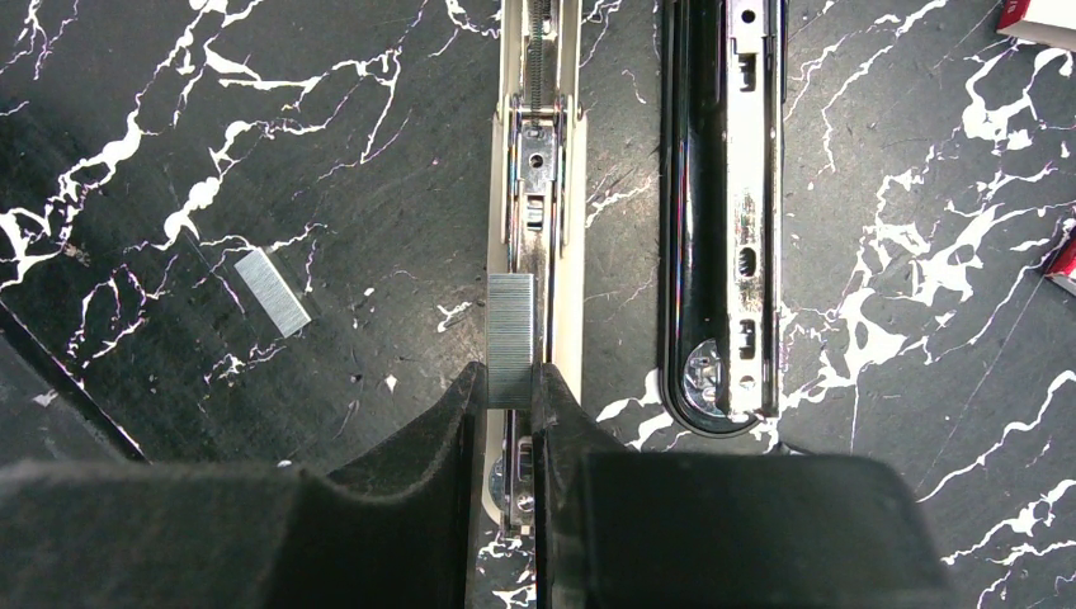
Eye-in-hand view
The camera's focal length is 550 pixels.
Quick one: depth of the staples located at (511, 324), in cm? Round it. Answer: Depth: 15 centimeters.
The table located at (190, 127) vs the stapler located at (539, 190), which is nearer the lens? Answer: That's the stapler.
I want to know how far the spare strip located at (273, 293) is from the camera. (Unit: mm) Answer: It's roughly 195 millimeters from the lens.
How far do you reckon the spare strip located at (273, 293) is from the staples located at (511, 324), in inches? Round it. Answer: That's roughly 4 inches.
